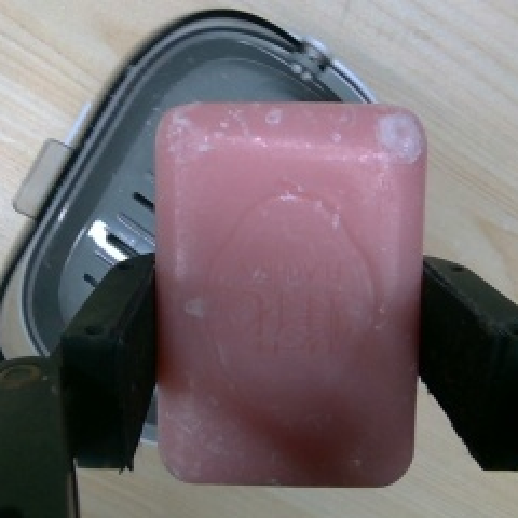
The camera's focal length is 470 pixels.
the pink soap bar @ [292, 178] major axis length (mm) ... 69
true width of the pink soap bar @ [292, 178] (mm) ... 47
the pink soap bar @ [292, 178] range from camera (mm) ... 79
